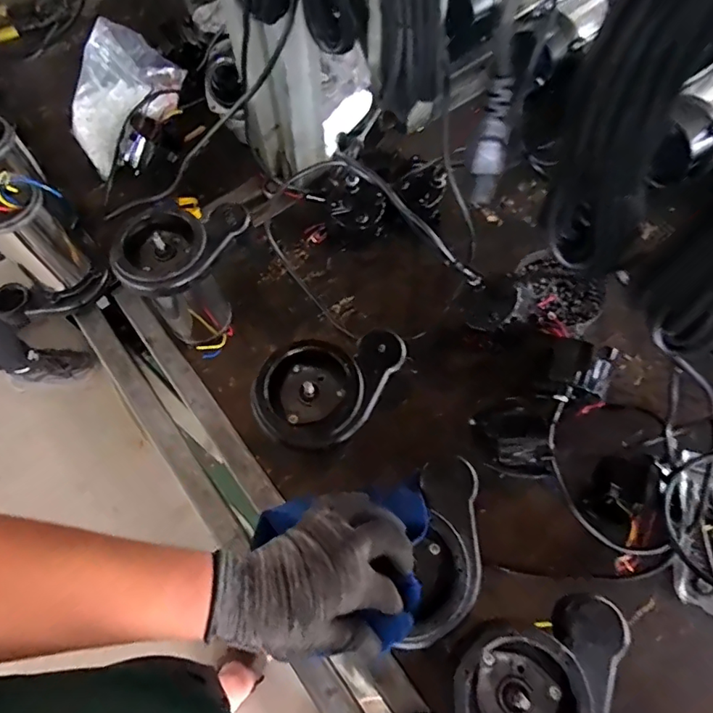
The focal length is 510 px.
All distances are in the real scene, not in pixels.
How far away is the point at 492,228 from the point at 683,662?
63.5 centimetres

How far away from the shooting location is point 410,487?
0.471 m

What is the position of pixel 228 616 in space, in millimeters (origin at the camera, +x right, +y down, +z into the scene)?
(-95, 193, 374)

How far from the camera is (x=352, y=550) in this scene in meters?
0.402

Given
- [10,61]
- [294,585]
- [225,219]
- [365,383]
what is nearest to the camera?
[294,585]

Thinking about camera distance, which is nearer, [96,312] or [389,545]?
[389,545]

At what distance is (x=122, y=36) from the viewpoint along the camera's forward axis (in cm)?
82.0

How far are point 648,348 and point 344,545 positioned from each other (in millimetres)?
562

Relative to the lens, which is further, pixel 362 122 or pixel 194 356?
pixel 362 122

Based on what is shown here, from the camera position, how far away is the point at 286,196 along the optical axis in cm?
85.5

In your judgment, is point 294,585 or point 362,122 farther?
point 362,122

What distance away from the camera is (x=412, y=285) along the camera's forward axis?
32.02 inches

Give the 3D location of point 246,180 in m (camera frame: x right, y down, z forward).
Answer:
(-0.193, -0.309, 0.883)

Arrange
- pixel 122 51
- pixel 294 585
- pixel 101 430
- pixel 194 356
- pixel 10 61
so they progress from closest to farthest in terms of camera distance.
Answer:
pixel 294 585
pixel 194 356
pixel 122 51
pixel 10 61
pixel 101 430

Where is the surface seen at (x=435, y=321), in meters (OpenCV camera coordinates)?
(0.116, -0.051, 0.744)

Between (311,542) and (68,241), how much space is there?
0.672 m

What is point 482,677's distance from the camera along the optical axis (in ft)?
1.408

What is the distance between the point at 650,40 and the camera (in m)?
0.242

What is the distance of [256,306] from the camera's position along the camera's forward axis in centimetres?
77.7

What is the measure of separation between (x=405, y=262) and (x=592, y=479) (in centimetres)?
40.8

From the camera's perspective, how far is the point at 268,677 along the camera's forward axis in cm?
123.1

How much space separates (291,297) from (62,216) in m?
0.454

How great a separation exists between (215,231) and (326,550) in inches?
15.70
